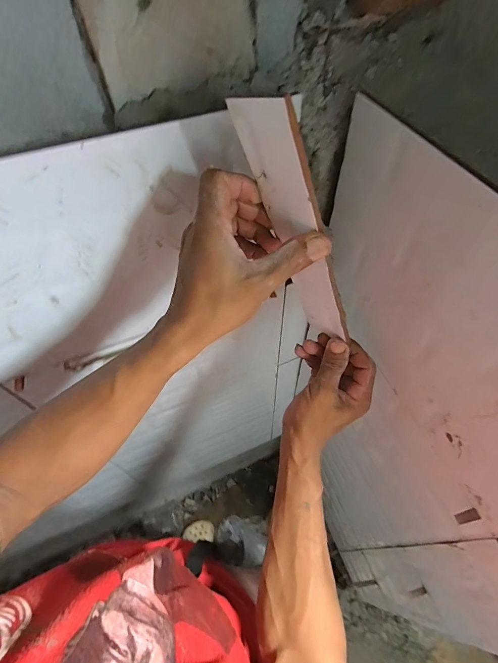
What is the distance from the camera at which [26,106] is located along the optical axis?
29.3 centimetres

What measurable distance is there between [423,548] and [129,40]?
2.157 ft

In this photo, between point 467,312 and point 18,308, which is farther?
point 18,308

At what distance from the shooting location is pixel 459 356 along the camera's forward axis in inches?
11.37

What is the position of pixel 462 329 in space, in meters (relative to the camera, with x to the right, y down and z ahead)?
(0.174, -0.002, 0.275)

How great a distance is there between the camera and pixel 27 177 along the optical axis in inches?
10.23

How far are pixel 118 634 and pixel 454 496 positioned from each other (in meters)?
0.339

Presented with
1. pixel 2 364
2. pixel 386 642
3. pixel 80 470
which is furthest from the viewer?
pixel 386 642

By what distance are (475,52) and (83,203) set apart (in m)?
0.371

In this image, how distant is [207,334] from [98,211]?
0.157 m

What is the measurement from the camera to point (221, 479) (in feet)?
4.396

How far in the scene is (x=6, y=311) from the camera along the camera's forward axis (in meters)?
0.342

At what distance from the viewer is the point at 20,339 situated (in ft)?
1.223

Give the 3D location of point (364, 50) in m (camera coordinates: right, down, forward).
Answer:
(0.117, -0.284, 0.339)

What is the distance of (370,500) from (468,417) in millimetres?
359

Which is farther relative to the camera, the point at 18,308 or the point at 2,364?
the point at 2,364

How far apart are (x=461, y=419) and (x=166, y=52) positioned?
0.414 metres

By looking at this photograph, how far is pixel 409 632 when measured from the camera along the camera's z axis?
1045 millimetres

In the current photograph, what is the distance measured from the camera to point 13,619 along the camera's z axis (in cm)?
20.5

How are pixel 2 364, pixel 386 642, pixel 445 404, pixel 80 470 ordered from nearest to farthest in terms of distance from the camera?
pixel 80 470 → pixel 445 404 → pixel 2 364 → pixel 386 642

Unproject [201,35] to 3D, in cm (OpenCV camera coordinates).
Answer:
(-4.0, -25.1, 28.5)

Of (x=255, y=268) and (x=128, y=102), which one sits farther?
(x=128, y=102)

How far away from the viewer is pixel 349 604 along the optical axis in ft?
3.633
